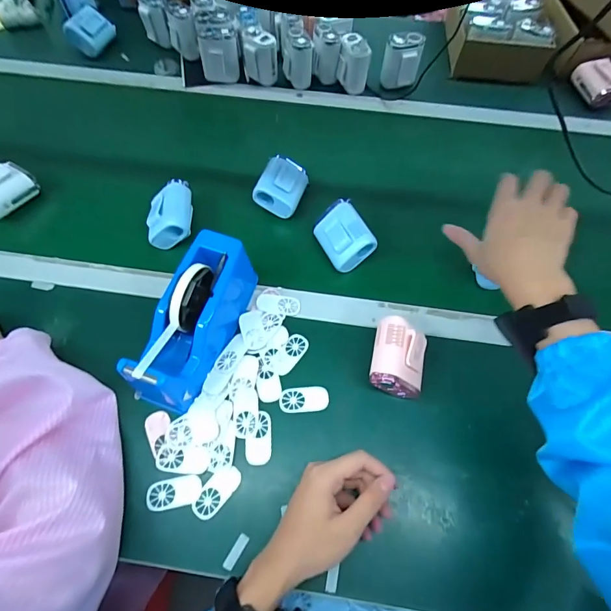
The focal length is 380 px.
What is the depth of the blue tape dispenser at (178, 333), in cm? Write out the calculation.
Opposite edges: (241, 242), (143, 400)
Physical size ≈ 22.1 cm
Size in pixels = √((241 − 143)² + (400 − 242)²) = 186 px
Depth = focal length × physical size / size in pixels = 380 × 22.1 / 186 = 45.2 cm
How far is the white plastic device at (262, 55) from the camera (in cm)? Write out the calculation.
Opposite edges: (258, 24), (261, 85)
Physical size ≈ 11.6 cm
Size in pixels = √((261 − 258)² + (85 − 24)²) = 61 px
Depth = focal length × physical size / size in pixels = 380 × 11.6 / 61 = 72.3 cm
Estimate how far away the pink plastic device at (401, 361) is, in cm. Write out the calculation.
Opposite edges: (404, 318), (393, 395)
Physical size ≈ 9.3 cm
Size in pixels = √((404 − 393)² + (395 − 318)²) = 78 px
Depth = focal length × physical size / size in pixels = 380 × 9.3 / 78 = 45.3 cm
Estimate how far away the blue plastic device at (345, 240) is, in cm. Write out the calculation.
Opposite edges: (326, 211), (361, 262)
Physical size ≈ 8.8 cm
Size in pixels = √((361 − 326)² + (262 − 211)²) = 62 px
Depth = focal length × physical size / size in pixels = 380 × 8.8 / 62 = 53.9 cm
